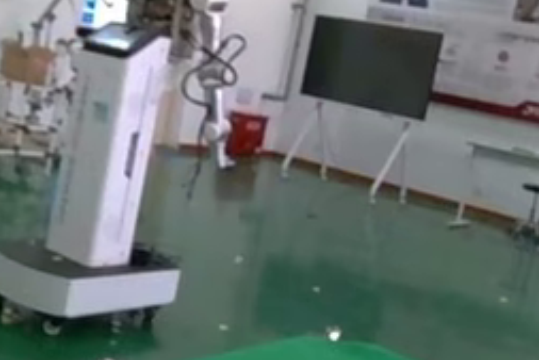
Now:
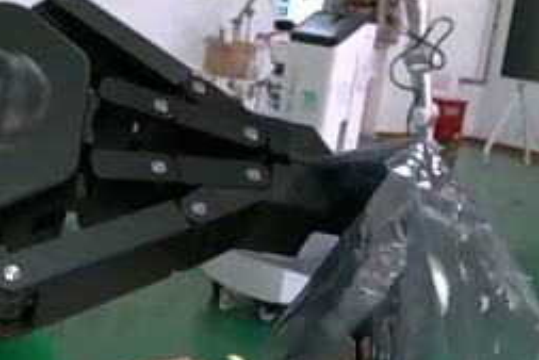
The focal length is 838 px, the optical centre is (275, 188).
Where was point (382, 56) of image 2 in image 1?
[175, 70]
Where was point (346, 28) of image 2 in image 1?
[140, 40]
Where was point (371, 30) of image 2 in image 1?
[165, 44]
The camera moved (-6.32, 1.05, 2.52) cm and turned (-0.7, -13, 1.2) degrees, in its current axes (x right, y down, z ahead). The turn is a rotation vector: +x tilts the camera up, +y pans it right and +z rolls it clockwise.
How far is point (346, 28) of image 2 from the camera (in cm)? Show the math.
Match in image 1: (140, 40)
Lens distortion: small
Without the rotation = (140, 40) rotated by (0.7, 13, -1.2) degrees = (328, 32)
Parallax in x = 328 - 346 = -18 px
Pixels from centre = 328 - 275 = 53 px
Depth = (focal length × move right - pixels from centre × move ahead) / parallax = (838 × (-6.32) - 53 × 2.52) / (-18) = (-5296.16 - 133.56) / (-18) = -5429.72 / (-18) = 301.7 cm
